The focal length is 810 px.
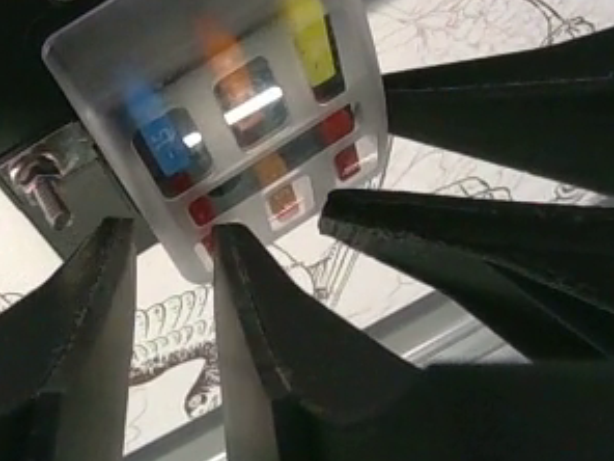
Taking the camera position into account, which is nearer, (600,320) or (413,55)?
(600,320)

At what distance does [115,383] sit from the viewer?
0.134m

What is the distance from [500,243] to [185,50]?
59 mm

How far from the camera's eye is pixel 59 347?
0.087 m

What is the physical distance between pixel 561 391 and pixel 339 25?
4.17 inches

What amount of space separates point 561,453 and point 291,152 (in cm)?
11.7

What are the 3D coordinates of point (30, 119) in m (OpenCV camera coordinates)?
(-0.050, -0.020, 0.140)

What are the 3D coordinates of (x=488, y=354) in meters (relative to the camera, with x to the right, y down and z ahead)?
(0.076, 0.052, 0.374)

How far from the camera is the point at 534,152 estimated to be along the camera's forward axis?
0.163 meters

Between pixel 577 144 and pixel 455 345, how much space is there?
0.207m

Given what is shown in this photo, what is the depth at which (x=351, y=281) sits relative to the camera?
26.7 centimetres

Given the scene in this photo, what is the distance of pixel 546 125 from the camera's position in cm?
15.2

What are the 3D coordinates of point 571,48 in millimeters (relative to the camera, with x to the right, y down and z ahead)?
(44, -31, 142)

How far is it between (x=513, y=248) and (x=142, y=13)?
2.76 inches

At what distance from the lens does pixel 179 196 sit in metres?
0.141

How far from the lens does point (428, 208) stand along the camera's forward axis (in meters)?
0.147

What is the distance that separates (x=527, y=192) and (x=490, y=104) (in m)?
0.144

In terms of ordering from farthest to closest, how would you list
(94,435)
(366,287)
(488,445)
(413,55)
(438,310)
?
(438,310) > (366,287) > (413,55) > (94,435) > (488,445)

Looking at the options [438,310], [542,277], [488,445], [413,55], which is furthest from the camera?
[438,310]

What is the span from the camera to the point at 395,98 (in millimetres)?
161

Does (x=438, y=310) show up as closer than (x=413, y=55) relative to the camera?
No

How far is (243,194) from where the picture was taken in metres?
0.149
